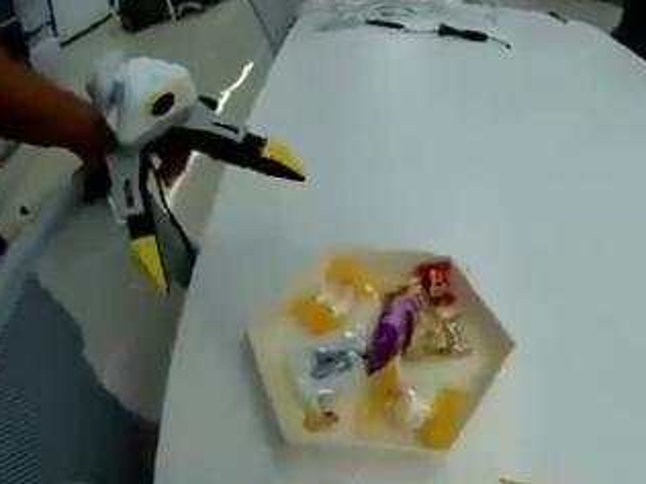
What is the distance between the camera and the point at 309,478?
0.289 m

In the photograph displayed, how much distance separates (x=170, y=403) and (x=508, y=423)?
0.949 feet

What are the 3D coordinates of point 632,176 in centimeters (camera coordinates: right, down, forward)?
(48.1, -12.2, 55.4)

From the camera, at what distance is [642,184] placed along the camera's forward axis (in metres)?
0.537

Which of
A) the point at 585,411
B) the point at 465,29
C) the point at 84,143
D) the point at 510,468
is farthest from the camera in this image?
the point at 465,29

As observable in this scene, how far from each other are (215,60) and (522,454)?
4092 mm

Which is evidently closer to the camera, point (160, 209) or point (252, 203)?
point (160, 209)

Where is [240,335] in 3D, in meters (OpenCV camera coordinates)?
(-0.080, 0.085, 0.395)

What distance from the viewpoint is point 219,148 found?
0.410 m

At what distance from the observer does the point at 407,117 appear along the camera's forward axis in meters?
0.693

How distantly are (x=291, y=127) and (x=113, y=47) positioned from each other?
209.63 inches

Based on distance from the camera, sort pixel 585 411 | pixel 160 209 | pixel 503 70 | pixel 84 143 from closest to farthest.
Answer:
pixel 585 411, pixel 84 143, pixel 160 209, pixel 503 70

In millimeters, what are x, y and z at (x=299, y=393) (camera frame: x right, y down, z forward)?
(-22, 120, 333)

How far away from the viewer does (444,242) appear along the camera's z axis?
0.464 m

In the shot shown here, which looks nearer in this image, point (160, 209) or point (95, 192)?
point (95, 192)

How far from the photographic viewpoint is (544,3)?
172.46 inches

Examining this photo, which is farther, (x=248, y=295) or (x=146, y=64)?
(x=248, y=295)

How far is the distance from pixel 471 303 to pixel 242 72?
3.438 metres

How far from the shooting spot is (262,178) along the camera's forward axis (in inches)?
22.87

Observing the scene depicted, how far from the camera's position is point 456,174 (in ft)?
1.835

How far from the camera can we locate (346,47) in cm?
99.9

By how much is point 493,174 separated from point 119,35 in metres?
6.112

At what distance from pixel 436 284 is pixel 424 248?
0.078 meters
